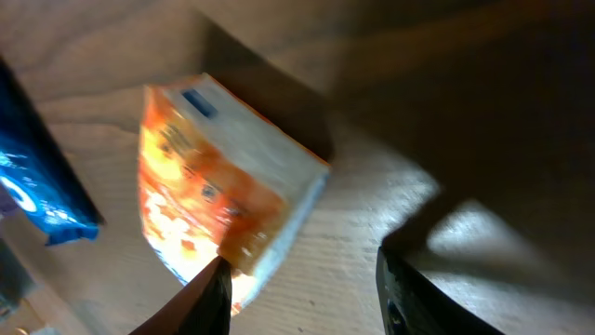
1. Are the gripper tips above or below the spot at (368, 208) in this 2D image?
Below
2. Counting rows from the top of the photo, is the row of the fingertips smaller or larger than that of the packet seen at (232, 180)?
Larger
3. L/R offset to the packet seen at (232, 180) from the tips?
Left: 17 mm
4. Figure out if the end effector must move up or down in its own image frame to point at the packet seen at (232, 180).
Up
